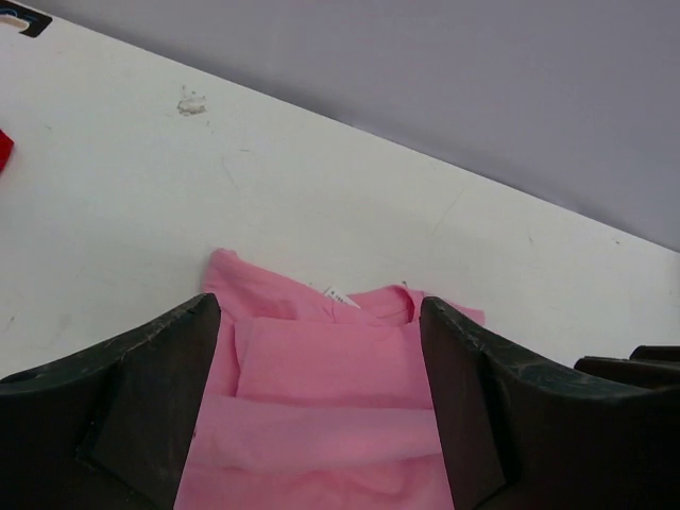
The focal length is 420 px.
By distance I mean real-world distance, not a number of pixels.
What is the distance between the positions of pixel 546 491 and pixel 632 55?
0.392 metres

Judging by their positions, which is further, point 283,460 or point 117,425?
point 283,460

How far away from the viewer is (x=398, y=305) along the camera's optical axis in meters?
0.369

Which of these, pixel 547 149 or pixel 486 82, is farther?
pixel 547 149

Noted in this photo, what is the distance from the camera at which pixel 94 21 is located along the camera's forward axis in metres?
0.405

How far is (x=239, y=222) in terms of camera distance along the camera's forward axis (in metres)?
0.360

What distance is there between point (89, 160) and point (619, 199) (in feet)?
1.790

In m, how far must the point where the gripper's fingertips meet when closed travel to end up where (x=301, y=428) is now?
0.185

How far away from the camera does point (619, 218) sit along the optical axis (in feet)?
1.639

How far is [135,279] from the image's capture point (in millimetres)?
312

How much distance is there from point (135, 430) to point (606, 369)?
0.206 m

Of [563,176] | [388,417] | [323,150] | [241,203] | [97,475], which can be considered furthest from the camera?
[563,176]

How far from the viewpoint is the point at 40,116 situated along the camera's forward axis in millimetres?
349

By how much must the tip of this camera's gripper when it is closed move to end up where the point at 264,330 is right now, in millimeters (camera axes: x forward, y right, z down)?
(168, -46, 38)

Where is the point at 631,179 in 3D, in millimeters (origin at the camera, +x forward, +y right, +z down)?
(442, 321, -86)

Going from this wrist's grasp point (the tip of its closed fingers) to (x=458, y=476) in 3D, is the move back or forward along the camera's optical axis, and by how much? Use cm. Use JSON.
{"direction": "back", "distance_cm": 4.6}

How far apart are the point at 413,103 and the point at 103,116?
0.950ft

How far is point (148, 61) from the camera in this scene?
1.342 ft

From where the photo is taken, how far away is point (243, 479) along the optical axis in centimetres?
27.5

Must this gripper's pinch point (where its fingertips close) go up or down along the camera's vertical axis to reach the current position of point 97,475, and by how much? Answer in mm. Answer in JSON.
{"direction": "down", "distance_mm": 23}

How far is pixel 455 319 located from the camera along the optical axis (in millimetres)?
117

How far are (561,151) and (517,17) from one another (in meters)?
0.161

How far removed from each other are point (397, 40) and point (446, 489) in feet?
1.207

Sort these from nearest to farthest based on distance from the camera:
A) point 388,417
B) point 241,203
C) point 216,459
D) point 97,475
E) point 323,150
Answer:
point 97,475, point 216,459, point 388,417, point 241,203, point 323,150

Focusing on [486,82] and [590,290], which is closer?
[486,82]

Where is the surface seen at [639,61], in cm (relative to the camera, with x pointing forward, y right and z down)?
(33.4, 24.8, -16.0)

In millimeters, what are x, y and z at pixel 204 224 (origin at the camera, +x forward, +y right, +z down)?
(349, -107, -29)
